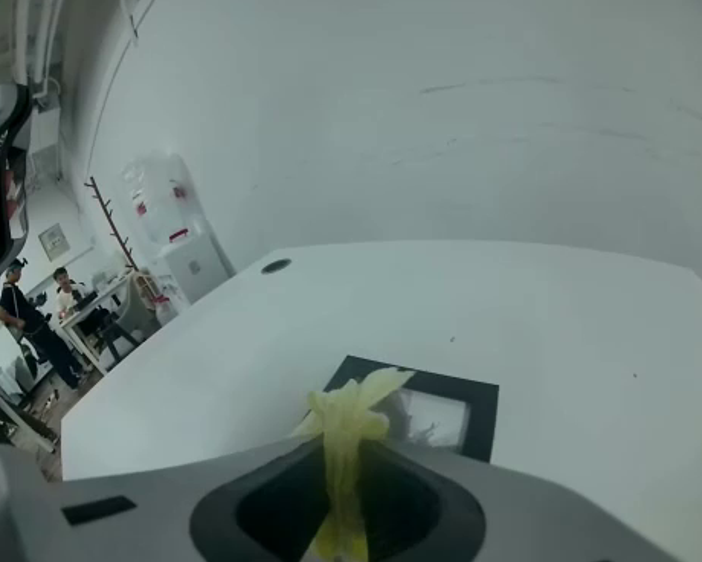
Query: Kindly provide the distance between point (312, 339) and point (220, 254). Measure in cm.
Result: Approximately 117.0cm.
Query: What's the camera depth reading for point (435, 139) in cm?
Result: The depth is 52.5cm.
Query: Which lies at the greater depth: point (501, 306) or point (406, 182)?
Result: That would be point (406, 182).
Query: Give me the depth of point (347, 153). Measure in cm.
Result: Estimated at 64.2cm.
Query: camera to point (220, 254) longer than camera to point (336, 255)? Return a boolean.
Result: True
